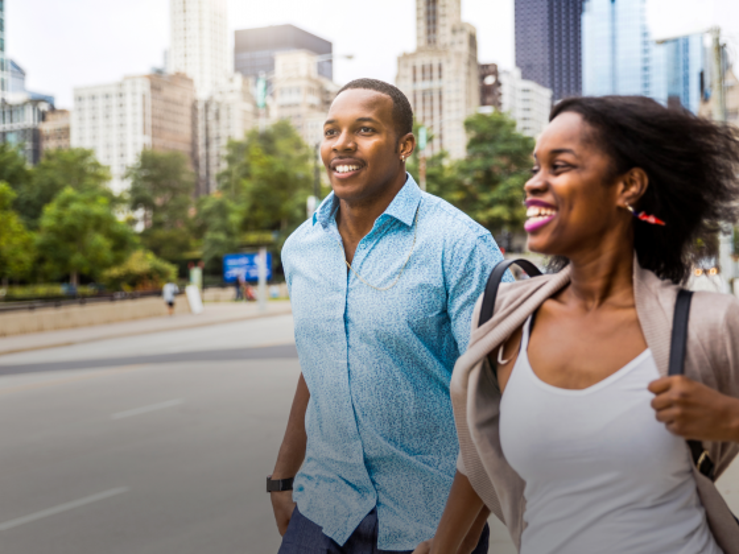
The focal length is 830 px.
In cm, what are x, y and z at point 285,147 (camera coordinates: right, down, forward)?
(-693, -1078, 6965)

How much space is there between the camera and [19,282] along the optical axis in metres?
47.3

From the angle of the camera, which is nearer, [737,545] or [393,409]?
[737,545]

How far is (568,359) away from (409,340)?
0.60 m

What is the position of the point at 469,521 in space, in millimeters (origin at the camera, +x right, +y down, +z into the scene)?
(240, 590, 2003)

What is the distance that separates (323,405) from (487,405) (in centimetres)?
60

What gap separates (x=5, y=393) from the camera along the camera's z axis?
1313 cm

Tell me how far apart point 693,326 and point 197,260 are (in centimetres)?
7274

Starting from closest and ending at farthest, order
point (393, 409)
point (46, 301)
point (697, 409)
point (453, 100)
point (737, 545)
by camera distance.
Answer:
point (697, 409)
point (737, 545)
point (393, 409)
point (453, 100)
point (46, 301)

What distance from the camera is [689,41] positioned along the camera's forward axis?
7.52m

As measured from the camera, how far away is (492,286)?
189 centimetres

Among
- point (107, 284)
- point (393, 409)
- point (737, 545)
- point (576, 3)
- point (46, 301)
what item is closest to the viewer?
point (737, 545)

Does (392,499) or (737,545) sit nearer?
(737,545)

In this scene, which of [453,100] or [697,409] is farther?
[453,100]

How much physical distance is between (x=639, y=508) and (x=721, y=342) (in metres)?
0.35

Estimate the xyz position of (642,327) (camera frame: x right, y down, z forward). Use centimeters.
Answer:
(52, 10, 156)

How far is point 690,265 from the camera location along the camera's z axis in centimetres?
177

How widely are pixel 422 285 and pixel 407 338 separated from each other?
143 millimetres

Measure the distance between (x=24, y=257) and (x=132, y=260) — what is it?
6453mm

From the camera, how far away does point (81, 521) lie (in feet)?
20.2

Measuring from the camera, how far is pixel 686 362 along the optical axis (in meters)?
1.49

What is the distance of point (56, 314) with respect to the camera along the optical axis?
26963 millimetres

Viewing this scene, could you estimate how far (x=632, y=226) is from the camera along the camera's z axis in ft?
5.67
